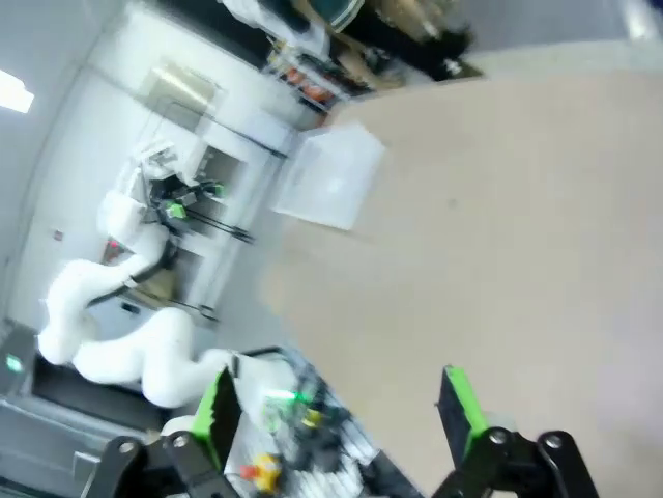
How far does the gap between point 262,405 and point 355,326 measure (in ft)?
1.425

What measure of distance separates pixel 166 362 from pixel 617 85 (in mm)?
954

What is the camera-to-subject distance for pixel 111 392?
397.9 cm

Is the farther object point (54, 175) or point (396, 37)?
point (54, 175)

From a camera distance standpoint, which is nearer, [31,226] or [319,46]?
[319,46]

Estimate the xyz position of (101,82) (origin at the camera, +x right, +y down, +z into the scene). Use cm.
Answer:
(-242.5, -182.6, 302.1)

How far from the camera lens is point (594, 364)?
0.951 ft

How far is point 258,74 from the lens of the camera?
3.813m

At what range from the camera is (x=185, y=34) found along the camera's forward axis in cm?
332.0

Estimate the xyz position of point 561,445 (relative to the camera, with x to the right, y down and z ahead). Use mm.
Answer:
(65, 54, 86)

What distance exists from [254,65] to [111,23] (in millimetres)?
1733

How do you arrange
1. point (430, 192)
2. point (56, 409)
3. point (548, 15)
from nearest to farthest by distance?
point (430, 192) → point (548, 15) → point (56, 409)

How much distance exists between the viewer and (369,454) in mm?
660

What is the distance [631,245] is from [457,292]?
22.9cm

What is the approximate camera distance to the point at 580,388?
0.292 meters

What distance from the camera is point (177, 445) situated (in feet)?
0.326

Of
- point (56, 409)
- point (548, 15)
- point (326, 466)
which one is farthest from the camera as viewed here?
point (56, 409)

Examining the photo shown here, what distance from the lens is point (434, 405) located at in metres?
0.432

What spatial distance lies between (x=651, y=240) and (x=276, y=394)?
85.3 centimetres

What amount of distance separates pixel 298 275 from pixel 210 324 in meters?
3.440

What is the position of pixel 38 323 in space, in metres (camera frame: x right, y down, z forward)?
(-3.267, 0.686, 3.159)

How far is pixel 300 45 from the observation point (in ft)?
6.947

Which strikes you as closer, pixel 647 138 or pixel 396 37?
pixel 647 138
